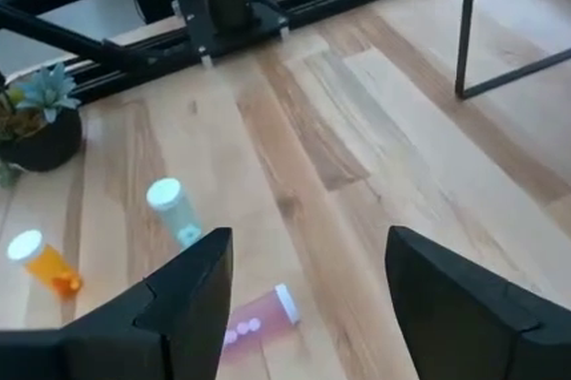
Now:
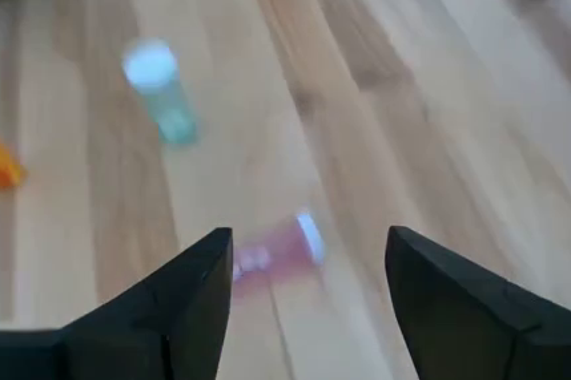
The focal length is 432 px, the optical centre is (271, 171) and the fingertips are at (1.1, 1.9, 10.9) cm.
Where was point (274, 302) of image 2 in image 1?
[264, 358]
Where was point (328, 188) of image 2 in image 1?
[303, 266]
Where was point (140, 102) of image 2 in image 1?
[164, 223]
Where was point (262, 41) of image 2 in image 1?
[253, 166]
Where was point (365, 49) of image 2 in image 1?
[332, 161]
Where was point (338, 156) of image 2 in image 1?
[312, 242]
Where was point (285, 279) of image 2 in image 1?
[272, 340]
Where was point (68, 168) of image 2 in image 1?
[112, 275]
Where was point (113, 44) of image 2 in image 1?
[146, 184]
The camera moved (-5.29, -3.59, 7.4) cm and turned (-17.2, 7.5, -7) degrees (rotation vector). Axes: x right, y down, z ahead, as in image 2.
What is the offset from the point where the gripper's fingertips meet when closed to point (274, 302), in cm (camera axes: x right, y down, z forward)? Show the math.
Same point in image 1: (264, 358)
Lens distortion: small
With the camera's turn undone = (264, 358) rotated by (17.2, -7.5, 7) degrees = (196, 214)
Shift in y = 214 − 302 = -88 px
Pixels from centre = 214 − 171 = 43 px
Depth = (focal length × move down − pixels from centre × move ahead) ÷ shift = (432 × (-3.59) − 43 × 7.4) ÷ (-88) = (-1550.88 − 318.2) ÷ (-88) = -1869.08 ÷ (-88) = 21.2 cm
Right of the camera = (x − centre x) × depth ÷ focal length = (274 − 271) × 21.2 ÷ 432 = 0.1 cm
Down from the camera = (y − centre y) × depth ÷ focal length = (302 − 171) × 21.2 ÷ 432 = 6.4 cm
From the fingertips = (right, down, depth) − fingertips = (0.1, 6.4, 21.2) − (1.1, 1.9, 10.9) = (-1.0, 4.5, 10.3) cm
Would closing now pinch that exact spot? no
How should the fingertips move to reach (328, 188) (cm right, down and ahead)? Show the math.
Same point in image 1: (303, 266)
Lens distortion: small
With the camera's turn undone = (303, 266) rotated by (17.2, -7.5, 7) degrees = (242, 135)
Shift in x = 242 − 328 = -86 px
Pixels from centre = 242 − 271 = -29 px
Depth = (focal length × move right − pixels from centre × move ahead) ÷ shift = (432 × (-5.29) − (-29) × 7.4) ÷ (-86) = (-2285.28 − (-214.6)) ÷ (-86) = -2070.68 ÷ (-86) = 24.1 cm
Right of the camera = (x − centre x) × depth ÷ focal length = (328 − 271) × 24.1 ÷ 432 = 3.2 cm
Down from the camera = (y − centre y) × depth ÷ focal length = (188 − 171) × 24.1 ÷ 432 = 0.9 cm
From the fingertips = (right, down, depth) − fingertips = (3.2, 0.9, 24.1) − (1.1, 1.9, 10.9) = (2.1, -1.0, 13.2) cm
Would closing now pinch that exact spot? no
